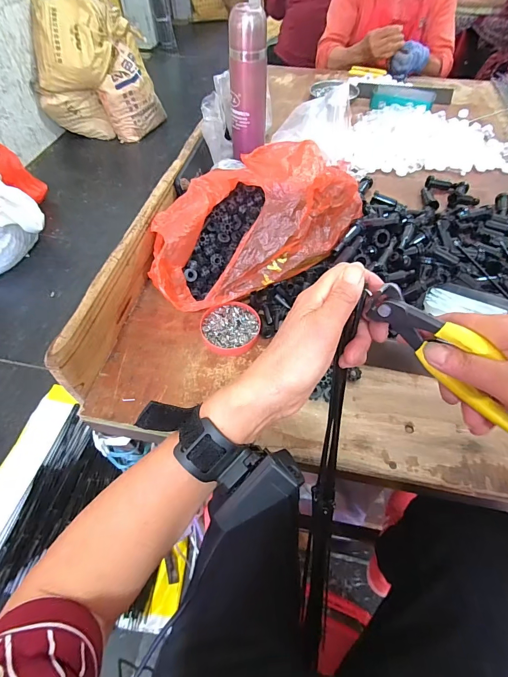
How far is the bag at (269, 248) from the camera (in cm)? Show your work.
Endpoints: (149, 277), (355, 179)
True size ~ 32.9 cm
Size in the image = sqrt((355 - 149)**2 + (277 - 179)**2) = 228 px
Focal length ~ 340 px
Distance = focal length * true size / size in the image = 340 * 32.9 / 228 = 49.1 cm
